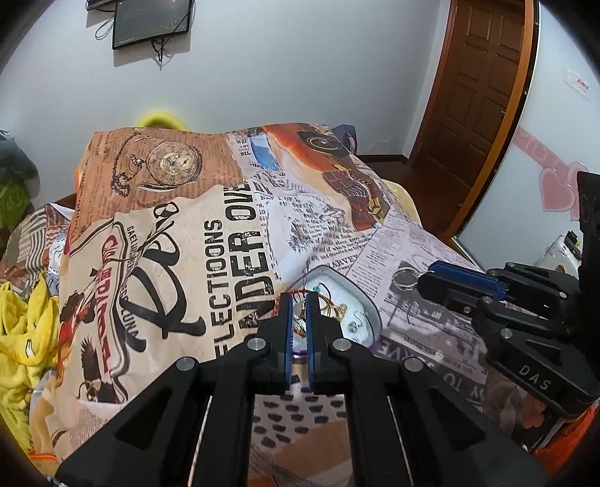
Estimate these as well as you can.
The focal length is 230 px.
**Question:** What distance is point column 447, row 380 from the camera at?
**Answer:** ~6.6 in

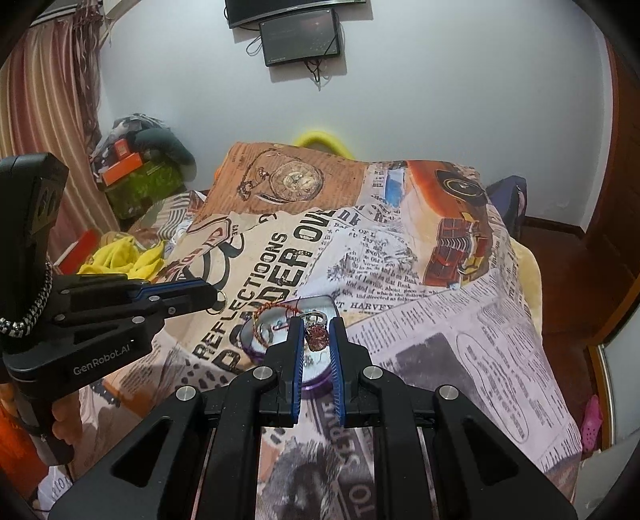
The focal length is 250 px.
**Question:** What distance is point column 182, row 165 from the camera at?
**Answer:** ~59.4 in

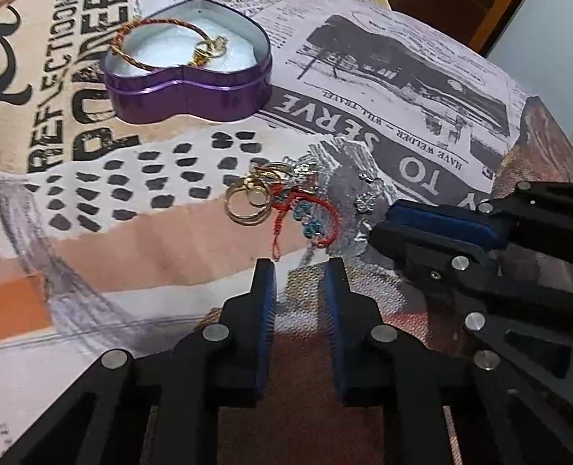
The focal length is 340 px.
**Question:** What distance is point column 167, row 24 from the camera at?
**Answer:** ~7.2 in

